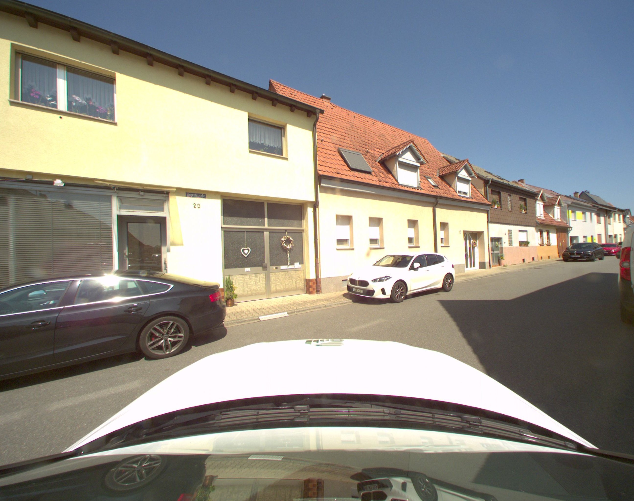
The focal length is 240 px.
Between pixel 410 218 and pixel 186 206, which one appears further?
pixel 410 218

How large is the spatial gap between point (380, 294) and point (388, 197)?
212 inches

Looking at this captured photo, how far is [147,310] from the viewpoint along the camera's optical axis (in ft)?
11.9

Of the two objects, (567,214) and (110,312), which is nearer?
(110,312)

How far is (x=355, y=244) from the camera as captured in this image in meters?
9.63

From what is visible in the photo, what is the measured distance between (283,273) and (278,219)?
1867 millimetres

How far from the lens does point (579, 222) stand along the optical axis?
28.1 m

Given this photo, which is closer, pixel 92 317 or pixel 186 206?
pixel 92 317

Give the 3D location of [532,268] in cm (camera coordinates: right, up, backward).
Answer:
(1381, -124, -1552)

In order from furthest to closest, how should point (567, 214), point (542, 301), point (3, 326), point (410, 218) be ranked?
point (567, 214) → point (410, 218) → point (542, 301) → point (3, 326)

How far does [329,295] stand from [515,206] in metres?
18.6

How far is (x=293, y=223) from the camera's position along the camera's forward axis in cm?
937

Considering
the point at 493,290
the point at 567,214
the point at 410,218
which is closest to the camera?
the point at 493,290

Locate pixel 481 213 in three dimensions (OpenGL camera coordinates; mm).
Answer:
(10404, 2299, -15373)

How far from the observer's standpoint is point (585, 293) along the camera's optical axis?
22.8ft

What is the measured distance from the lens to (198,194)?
659 cm

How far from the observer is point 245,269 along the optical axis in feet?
24.7

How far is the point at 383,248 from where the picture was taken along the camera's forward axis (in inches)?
412

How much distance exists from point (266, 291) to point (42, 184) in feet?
18.8

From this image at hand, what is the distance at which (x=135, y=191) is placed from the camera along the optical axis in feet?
19.4

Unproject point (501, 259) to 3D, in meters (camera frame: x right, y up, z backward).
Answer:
(13.05, -0.74, -17.19)

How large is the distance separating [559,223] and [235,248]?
31836mm

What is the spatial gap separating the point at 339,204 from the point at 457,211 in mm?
8504
